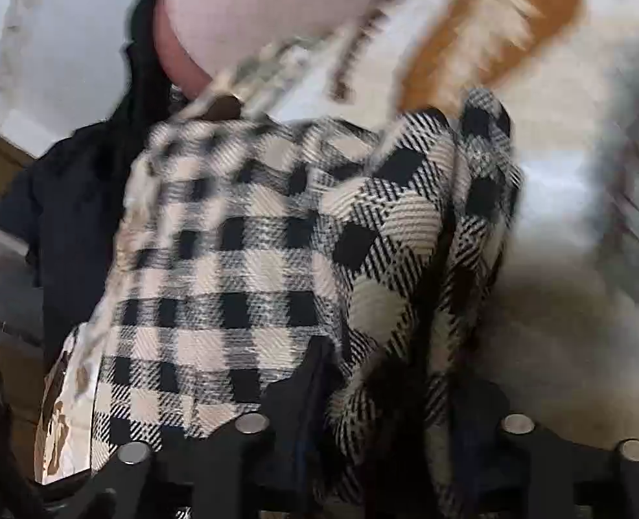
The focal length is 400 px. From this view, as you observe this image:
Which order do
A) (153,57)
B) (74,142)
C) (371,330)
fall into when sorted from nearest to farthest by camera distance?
(371,330) → (153,57) → (74,142)

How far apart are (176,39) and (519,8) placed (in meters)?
0.512

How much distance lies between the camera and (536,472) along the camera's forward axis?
2.26 inches

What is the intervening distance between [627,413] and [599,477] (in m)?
0.064

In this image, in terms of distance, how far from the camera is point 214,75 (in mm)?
543

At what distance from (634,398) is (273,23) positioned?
0.528 meters

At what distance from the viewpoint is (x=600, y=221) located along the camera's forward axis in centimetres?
13.3

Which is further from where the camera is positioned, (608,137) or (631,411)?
(608,137)

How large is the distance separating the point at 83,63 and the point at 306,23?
0.841m

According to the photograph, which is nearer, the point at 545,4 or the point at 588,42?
the point at 588,42

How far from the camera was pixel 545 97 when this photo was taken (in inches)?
7.01

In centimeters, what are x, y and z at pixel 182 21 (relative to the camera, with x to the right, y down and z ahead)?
(-22.4, -35.5, 50.8)

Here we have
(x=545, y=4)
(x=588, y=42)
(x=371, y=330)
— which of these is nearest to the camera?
(x=371, y=330)

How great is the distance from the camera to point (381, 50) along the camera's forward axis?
326 mm

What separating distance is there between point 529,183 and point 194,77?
1.860 ft

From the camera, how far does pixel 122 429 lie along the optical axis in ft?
0.562

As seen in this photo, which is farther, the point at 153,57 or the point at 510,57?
the point at 153,57

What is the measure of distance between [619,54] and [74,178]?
0.735 meters

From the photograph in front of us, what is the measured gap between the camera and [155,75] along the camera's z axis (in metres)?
0.582

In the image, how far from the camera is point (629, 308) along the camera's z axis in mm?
112

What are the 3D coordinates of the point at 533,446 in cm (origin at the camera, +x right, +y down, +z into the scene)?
(4.0, 3.7, 6.4)

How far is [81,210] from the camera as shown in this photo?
1.876 ft

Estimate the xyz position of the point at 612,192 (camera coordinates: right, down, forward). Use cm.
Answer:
(12.2, -2.8, 13.3)
